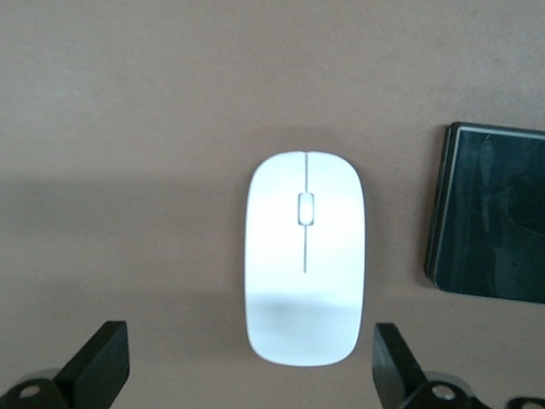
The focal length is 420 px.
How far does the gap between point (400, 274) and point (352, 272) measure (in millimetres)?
37

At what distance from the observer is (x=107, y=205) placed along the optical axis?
22.5 cm

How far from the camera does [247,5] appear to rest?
0.207 meters

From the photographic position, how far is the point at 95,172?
8.80 inches

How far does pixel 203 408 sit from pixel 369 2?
235mm

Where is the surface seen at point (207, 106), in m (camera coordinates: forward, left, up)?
(0.215, 0.033, 0.051)

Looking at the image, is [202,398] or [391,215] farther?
[202,398]

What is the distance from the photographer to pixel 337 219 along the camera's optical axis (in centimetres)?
19.7

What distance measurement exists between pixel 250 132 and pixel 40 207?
12.2 centimetres

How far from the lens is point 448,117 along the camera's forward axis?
0.208 metres

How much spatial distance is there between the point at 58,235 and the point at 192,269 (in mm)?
76

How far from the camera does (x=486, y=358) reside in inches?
8.80

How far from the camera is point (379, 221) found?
0.715 feet

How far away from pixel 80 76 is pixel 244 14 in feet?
0.300

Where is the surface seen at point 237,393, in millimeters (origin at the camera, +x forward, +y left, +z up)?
(236, 19, -106)

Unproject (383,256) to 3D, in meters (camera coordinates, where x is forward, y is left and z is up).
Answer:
(0.221, -0.059, -0.027)

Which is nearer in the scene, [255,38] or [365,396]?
[255,38]

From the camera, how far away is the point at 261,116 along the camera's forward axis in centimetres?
21.4

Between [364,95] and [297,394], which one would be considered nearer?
[364,95]

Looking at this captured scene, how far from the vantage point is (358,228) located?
0.648 ft

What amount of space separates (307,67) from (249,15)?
3.9cm
